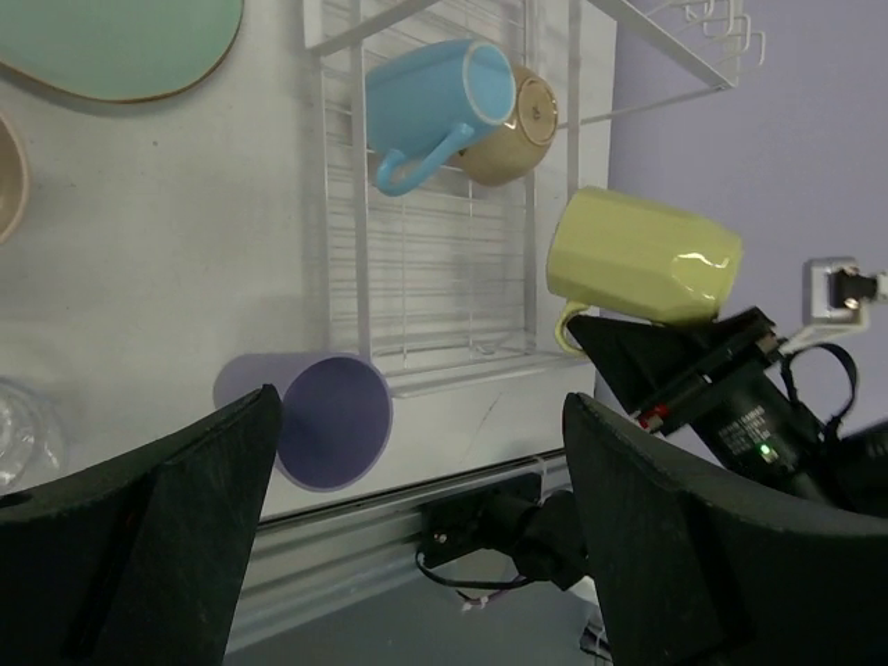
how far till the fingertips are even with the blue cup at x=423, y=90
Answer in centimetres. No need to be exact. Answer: 29 cm.
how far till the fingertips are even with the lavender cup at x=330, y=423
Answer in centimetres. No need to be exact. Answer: 12 cm.
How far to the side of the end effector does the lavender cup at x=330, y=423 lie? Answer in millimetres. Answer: 76 mm left.
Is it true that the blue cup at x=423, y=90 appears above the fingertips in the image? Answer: Yes.
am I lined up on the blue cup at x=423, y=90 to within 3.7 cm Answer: No.
